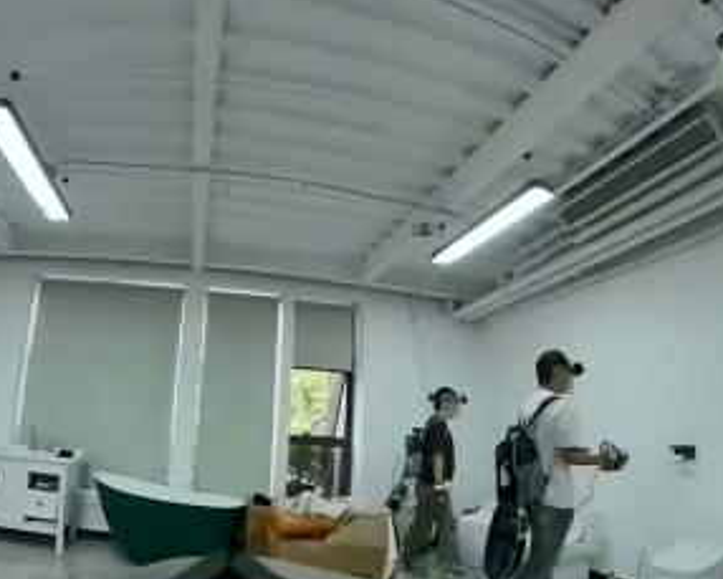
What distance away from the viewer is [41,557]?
1639mm

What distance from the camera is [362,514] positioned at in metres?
2.243

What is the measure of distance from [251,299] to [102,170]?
189.4 centimetres

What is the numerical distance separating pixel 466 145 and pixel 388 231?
1127mm

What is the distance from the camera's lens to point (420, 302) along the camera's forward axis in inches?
174.03

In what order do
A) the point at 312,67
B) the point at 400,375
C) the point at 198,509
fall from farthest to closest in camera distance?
the point at 400,375 > the point at 198,509 > the point at 312,67

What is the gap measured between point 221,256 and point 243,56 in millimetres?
2016

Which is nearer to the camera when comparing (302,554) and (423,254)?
(302,554)

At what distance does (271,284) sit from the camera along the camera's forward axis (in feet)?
12.688

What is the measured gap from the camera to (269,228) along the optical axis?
3280 millimetres

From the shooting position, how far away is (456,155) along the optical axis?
8.426 ft

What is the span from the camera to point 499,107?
2.189m

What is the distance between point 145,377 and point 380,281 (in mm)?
2504

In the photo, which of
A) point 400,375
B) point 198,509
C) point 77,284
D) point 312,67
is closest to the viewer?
point 312,67

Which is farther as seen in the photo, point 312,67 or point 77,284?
point 77,284

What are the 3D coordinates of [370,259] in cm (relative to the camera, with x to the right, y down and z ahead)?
(8.6, -28.8, 381.5)

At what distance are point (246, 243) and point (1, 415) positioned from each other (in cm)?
286.9

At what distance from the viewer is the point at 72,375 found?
9.122 ft

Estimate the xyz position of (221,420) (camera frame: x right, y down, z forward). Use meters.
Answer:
(-1.255, 1.196, 3.214)

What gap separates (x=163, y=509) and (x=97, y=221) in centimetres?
248.5

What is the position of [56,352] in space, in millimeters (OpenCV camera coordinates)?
(-2788, 480, 2790)

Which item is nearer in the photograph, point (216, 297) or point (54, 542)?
point (54, 542)

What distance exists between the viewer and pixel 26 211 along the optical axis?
2.479m
